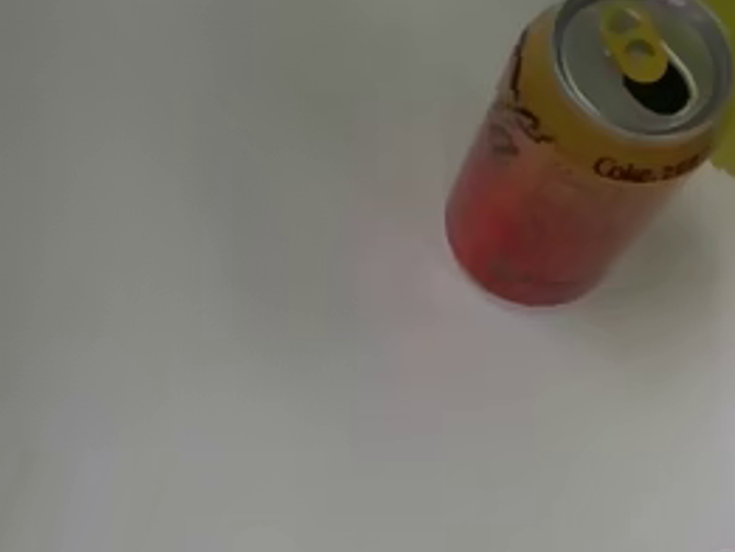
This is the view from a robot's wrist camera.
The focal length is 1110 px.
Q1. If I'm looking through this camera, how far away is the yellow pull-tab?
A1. The camera sees the yellow pull-tab at a depth of 30.5cm.

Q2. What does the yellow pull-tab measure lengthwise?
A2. The longest side of the yellow pull-tab is approximately 2.3cm.

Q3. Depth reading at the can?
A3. The camera sees the can at a depth of 29.8cm.

